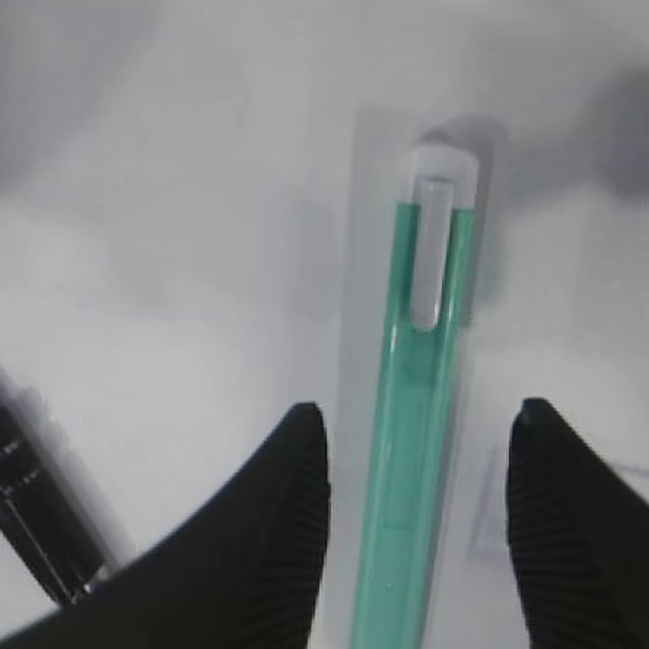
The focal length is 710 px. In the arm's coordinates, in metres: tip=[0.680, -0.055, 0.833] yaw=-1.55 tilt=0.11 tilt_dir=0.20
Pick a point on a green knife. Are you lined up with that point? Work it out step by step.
Green knife: pixel (416, 432)
Going straight down, the gripper lands at: (414, 354)
Error right in the image ~ 0.000 m
Error up in the image ~ -0.018 m
Image right, in the arm's axes = (cos(yaw), sin(yaw)) = (cos(-1.55), sin(-1.55)) = (0.021, -1.000)
Image up, in the arm's axes = (-sin(yaw), cos(yaw)) = (1.000, 0.021)
Move = error right * image right + error up * image up = 0.000 * (0.021, -1.000) + (-0.018) * (1.000, 0.021) = (-0.018, 0.000) m
New position = tip + move = (0.680, -0.055) + (-0.018, 0.000) = (0.662, -0.055) m
Distance to move = sqrt((-0.018)**2 + 0.000**2) = 0.018 m
Lined up (within 0.02 m)? 0.018 < 0.02, so yes
